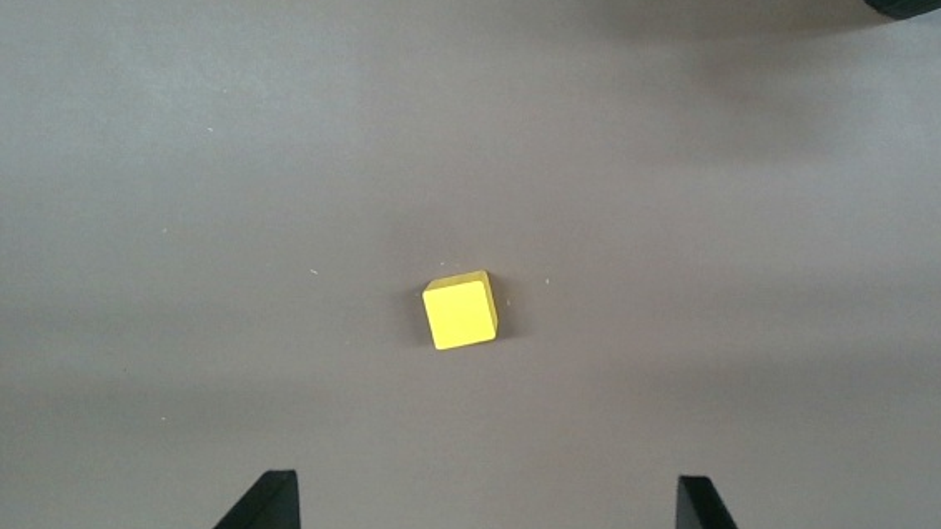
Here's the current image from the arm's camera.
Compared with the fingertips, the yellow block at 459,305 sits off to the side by 0.05 metres to the left.
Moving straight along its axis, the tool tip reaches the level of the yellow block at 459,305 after 0.35 metres.
